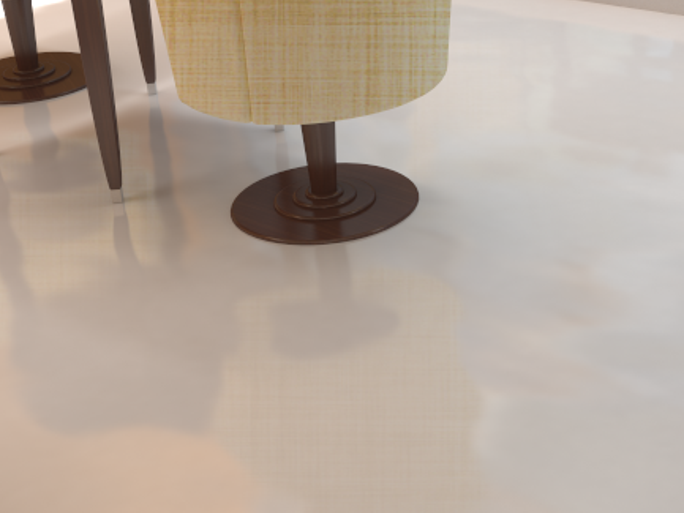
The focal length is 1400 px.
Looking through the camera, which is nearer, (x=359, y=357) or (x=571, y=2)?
(x=359, y=357)

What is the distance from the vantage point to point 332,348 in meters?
2.98

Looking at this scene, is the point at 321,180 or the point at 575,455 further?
the point at 321,180

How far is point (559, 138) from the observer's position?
388 cm

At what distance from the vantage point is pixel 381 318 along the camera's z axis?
3072 mm

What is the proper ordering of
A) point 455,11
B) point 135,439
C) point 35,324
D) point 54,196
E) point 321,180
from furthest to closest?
point 455,11 → point 54,196 → point 321,180 → point 35,324 → point 135,439

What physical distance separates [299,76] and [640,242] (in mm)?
894

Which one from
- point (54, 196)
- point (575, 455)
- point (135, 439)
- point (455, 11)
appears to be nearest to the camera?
point (575, 455)

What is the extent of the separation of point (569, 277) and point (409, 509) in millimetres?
879

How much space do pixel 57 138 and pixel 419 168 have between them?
111 cm

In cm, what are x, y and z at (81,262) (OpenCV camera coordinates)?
(-61, 1, 345)

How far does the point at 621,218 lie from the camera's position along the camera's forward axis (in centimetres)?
340

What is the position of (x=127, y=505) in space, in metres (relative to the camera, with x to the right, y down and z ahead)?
(-0.37, 0.43, 2.57)

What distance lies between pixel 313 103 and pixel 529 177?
2.52 feet

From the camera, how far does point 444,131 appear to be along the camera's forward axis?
3.99 metres

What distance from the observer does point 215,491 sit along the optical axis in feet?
8.46

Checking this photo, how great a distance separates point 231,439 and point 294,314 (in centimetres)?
47

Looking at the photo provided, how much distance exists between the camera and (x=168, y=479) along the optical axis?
2629 millimetres

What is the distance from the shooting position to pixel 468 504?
8.09ft

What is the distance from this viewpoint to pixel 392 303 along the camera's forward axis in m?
3.13

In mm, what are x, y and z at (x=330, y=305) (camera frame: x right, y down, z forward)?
(-22, 107, 3144)

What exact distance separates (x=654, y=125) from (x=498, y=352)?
1289mm

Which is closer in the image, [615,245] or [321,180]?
[615,245]
